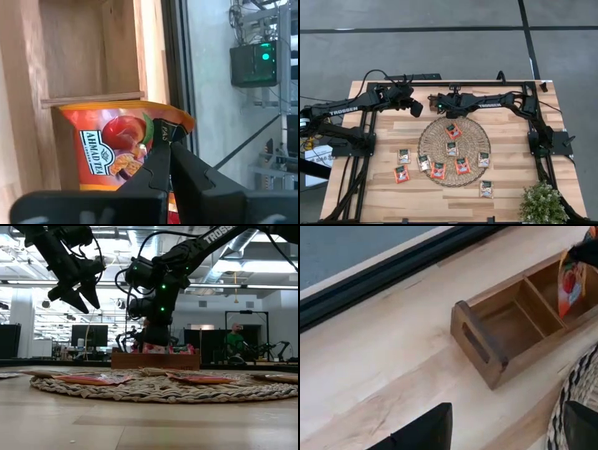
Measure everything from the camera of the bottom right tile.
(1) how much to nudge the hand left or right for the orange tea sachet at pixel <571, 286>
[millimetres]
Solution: Right by 73mm
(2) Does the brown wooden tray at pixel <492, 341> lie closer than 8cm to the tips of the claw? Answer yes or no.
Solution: No
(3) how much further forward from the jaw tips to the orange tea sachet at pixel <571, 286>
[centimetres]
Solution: Roughly 18cm
